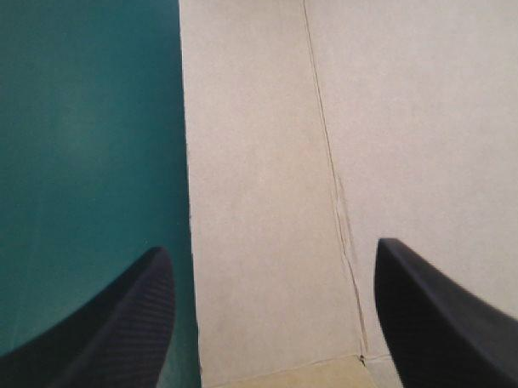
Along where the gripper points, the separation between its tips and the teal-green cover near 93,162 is 0.190 m.
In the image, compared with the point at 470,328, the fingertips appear higher.
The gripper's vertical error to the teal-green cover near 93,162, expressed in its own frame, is 0.037 m down.
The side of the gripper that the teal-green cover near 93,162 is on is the left.
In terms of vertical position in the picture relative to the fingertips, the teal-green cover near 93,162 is further up.
